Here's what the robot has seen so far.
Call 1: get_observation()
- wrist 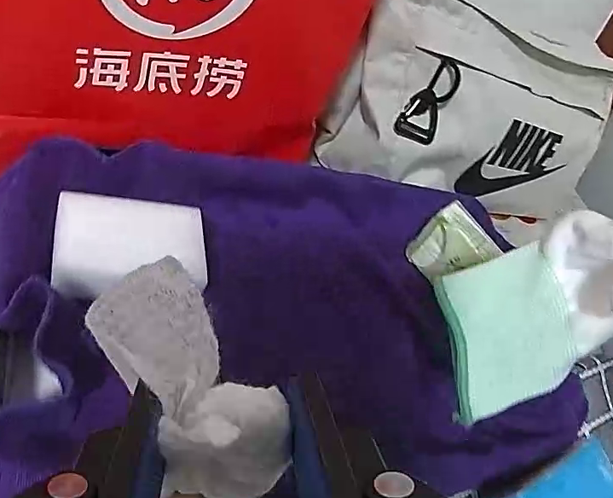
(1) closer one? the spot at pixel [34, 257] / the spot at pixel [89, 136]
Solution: That would be the spot at pixel [34, 257].
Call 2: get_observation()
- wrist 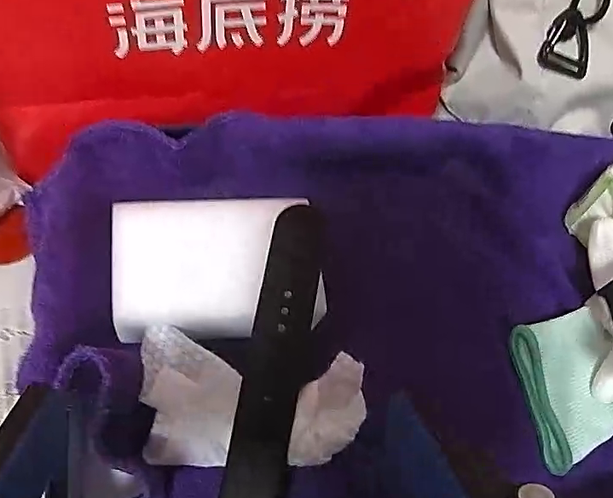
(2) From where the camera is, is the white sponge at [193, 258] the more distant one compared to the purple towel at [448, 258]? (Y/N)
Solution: N
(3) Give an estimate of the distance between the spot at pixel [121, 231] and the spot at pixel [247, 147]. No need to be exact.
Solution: About 73 millimetres apart.
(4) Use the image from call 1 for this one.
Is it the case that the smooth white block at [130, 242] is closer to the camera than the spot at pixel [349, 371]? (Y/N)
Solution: Y
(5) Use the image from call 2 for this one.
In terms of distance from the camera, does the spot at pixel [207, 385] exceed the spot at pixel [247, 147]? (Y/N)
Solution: N
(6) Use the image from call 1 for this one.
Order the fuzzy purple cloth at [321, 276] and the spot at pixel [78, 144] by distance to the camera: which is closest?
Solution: Pretty sure it's the spot at pixel [78, 144].
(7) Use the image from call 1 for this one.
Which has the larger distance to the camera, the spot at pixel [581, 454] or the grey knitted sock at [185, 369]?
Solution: I think the spot at pixel [581, 454].
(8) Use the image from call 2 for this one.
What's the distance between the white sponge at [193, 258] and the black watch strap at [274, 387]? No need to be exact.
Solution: About 55 millimetres, straight-line.
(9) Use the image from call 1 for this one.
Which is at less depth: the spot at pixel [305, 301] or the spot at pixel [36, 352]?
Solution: Pretty sure it's the spot at pixel [36, 352].
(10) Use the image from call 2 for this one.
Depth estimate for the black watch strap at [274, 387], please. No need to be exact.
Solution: 177 millimetres.
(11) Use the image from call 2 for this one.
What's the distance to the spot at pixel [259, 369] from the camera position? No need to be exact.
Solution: Around 179 millimetres.
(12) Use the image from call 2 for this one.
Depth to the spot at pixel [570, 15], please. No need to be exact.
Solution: Somewhere near 238 millimetres.
